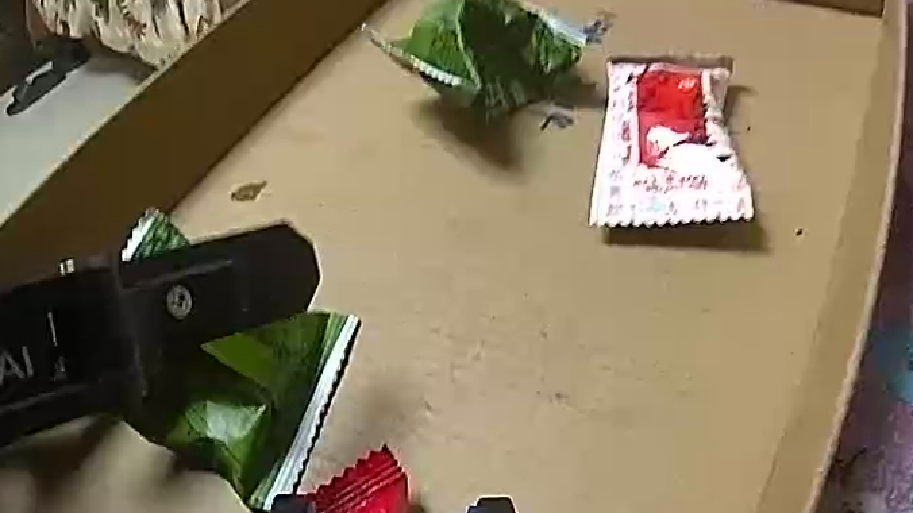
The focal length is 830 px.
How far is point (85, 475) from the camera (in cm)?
19.5
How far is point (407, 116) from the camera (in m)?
0.260
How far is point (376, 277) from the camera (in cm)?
21.3
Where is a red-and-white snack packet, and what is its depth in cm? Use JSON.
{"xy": [669, 166], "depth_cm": 19.6}
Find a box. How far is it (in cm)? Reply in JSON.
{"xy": [646, 386], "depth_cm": 16.8}
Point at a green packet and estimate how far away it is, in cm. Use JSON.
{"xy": [249, 404], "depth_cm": 17.6}
